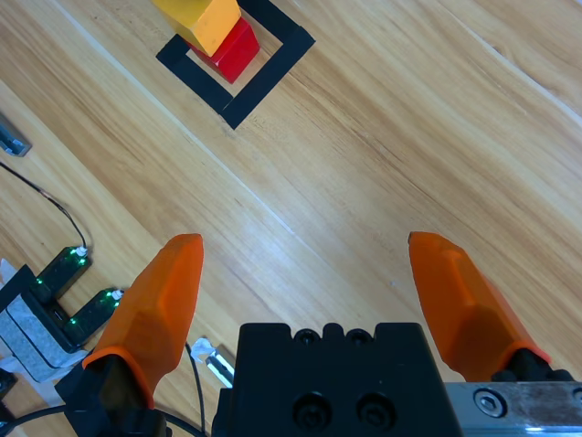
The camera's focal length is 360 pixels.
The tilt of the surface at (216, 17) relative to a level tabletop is 89°.
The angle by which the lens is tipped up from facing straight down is 8°.
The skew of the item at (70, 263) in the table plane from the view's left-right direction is 43°.
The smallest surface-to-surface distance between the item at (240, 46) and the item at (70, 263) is 19 cm.
